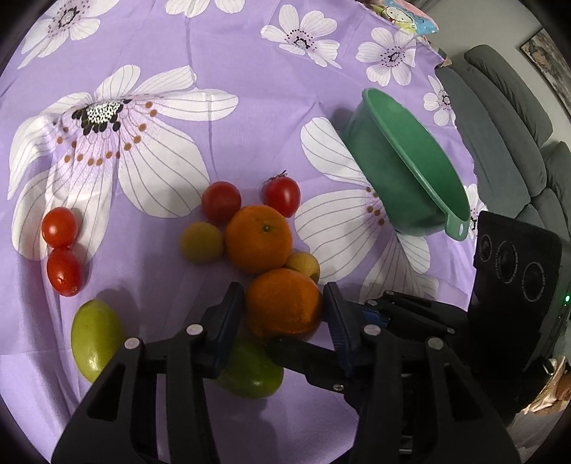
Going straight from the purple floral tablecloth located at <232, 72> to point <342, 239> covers 25 cm.
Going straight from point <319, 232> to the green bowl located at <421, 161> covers 25 cm.
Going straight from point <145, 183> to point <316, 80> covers 33 cm.
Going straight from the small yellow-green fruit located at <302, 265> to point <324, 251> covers 4 cm.
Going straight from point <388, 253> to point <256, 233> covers 12 cm.
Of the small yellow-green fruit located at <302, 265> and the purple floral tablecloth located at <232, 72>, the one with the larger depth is the purple floral tablecloth.
